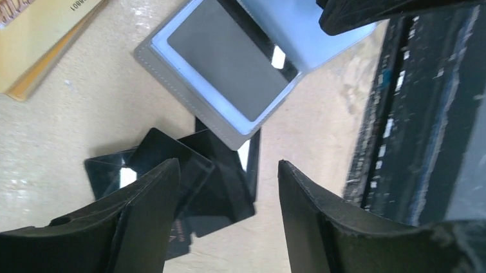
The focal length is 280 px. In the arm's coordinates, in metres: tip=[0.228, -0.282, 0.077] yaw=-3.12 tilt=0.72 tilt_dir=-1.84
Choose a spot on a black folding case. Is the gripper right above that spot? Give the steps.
Black folding case: pixel (203, 183)
Going straight down, the gripper lands at: (209, 138)
Gap right in the picture ≈ -0.005 m
Gap up in the picture ≈ -0.035 m
Picture right, in the arm's axes = (cos(yaw), sin(yaw)) = (cos(-3.12), sin(-3.12)) = (-1.000, -0.022)
Picture up, in the arm's axes = (-sin(yaw), cos(yaw)) = (0.022, -1.000)
Move = gap right * picture right + gap up * picture up = -0.005 * (-1.000, -0.022) + (-0.035) * (0.022, -1.000) = (0.004, 0.035) m
Goal = tip + move = (0.228, -0.282) + (0.004, 0.035) = (0.232, -0.247) m
Length of the move = sqrt(0.004^2 + 0.035^2) = 0.035 m
Lined up (within 0.02 m)? 0.035 >= 0.02, so no
